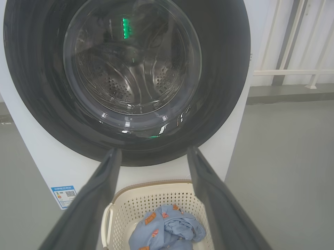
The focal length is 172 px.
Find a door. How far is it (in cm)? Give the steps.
Pixel: (41, 104)
Opposite edges: (13, 83), (244, 83)
Apparent size = 244 − 13 = 231 px
Actual size ≈ 45.2 cm
Distance from the camera = focal length × actual size ÷ apparent size = 172 × 45.2 ÷ 231 = 33.7 cm
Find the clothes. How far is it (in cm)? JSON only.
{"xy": [167, 229], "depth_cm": 40.4}
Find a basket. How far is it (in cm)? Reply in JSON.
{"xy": [145, 197], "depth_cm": 50.4}
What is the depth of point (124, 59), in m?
0.388
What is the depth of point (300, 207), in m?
0.546
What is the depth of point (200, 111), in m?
0.398
